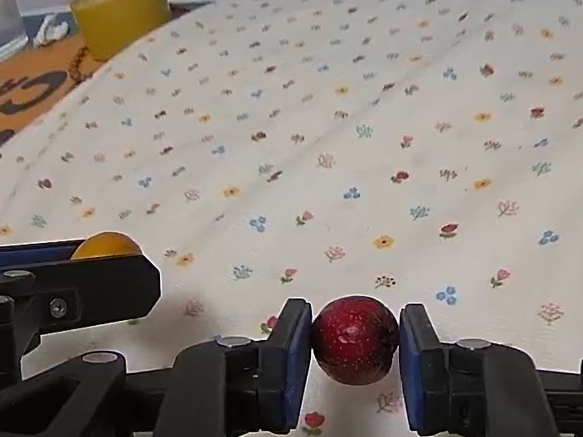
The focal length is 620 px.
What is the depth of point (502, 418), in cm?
7.5
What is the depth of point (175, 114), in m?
0.362
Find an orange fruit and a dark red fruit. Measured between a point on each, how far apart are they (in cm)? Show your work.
Orange fruit: at (104, 240), depth ~ 18.1 cm
Dark red fruit: at (352, 337), depth ~ 12.8 cm
Offset across the image ~ 7.9 cm
Depth offset = 18.1 - 12.8 = 5.3 cm
Straight-line distance = sqrt(offset across the image**2 + depth offset**2) = sqrt(7.9**2 + 5.3**2) = 9.5 cm
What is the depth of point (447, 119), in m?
0.293
